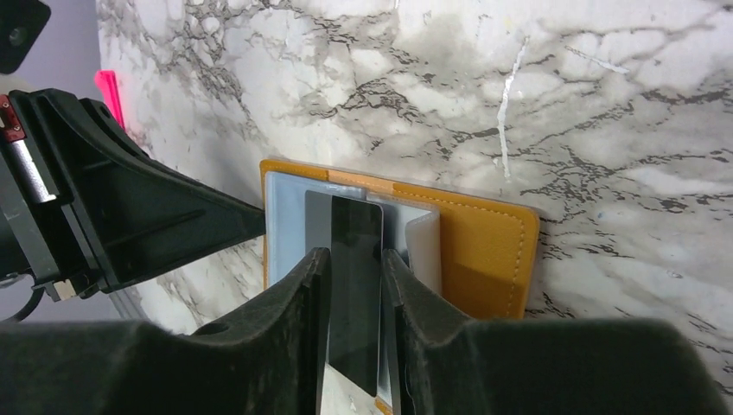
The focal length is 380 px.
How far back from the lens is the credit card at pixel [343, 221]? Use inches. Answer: 6.4
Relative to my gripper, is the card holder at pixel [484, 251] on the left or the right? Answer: right
